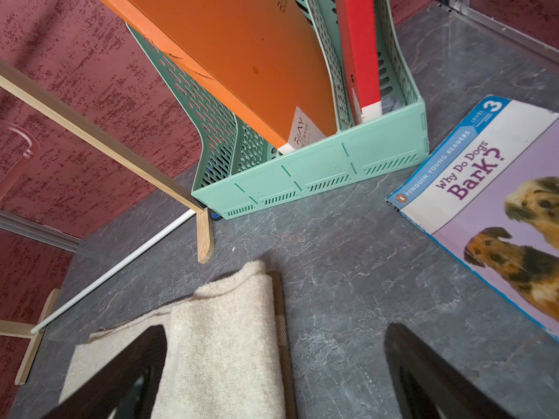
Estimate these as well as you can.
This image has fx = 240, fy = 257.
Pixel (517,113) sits 241mm from the camera.
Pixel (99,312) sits 519mm from the camera.
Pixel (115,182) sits 652mm from the camera.
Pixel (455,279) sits 229mm from the camera.
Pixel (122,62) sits 437mm from the camera.
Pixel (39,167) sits 579mm from the camera.
